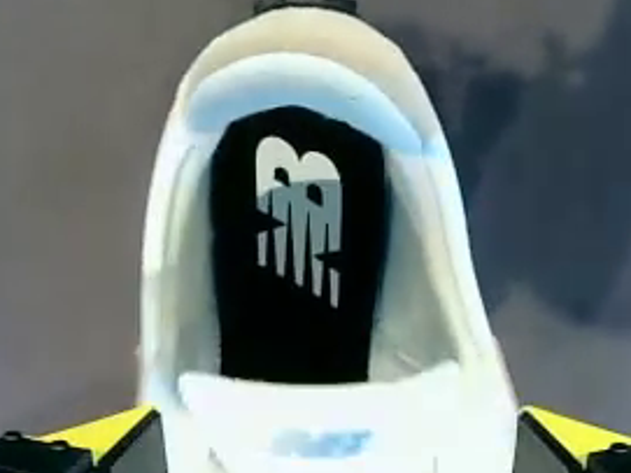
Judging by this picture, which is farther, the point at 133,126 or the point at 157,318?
the point at 133,126

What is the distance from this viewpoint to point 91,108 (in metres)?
0.198

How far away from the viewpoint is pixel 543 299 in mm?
214

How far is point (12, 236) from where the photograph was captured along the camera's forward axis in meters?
0.209

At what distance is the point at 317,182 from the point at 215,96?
73 mm

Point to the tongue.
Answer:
(310, 446)

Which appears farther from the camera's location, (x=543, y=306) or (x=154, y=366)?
(x=543, y=306)

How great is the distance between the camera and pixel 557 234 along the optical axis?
0.208m

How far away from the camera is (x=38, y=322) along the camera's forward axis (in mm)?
218

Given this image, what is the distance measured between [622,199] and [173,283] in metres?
0.204

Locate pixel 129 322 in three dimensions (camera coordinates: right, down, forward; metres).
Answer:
(-0.088, 0.040, 0.217)

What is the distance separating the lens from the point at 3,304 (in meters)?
0.216

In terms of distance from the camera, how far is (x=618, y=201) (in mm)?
204

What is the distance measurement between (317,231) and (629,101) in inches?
6.51

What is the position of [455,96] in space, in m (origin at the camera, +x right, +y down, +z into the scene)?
(0.059, -0.059, 0.196)

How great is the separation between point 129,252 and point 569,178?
203 mm

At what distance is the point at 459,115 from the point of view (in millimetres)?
198

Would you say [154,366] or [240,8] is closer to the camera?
[154,366]
